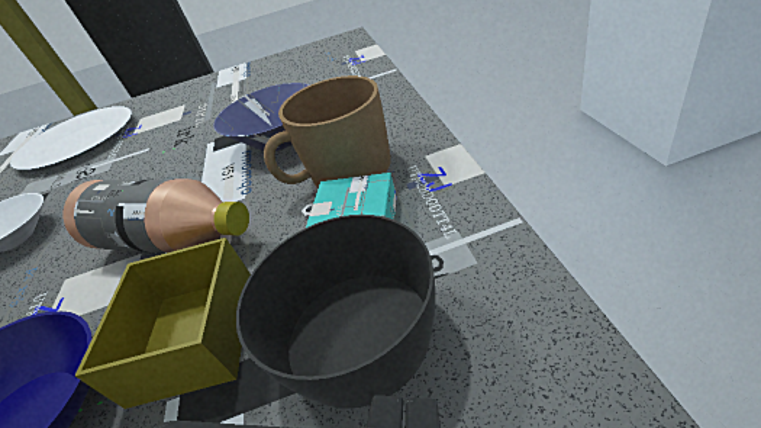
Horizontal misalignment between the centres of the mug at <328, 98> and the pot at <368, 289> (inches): 8
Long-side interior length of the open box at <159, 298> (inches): 4
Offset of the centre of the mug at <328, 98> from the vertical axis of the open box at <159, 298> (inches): 9
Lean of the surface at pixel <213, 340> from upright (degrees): 0
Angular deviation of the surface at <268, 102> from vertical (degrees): 39
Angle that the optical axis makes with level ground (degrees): 40
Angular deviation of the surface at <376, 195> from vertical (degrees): 90
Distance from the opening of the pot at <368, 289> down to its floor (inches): 2
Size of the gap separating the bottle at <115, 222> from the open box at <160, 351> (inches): 1
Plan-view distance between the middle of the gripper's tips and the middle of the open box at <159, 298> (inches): 9
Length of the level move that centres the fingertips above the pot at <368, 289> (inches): 4
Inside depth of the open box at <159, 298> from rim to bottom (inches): 2
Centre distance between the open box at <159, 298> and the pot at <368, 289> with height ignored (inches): 5
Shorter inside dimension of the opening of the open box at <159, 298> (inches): 3
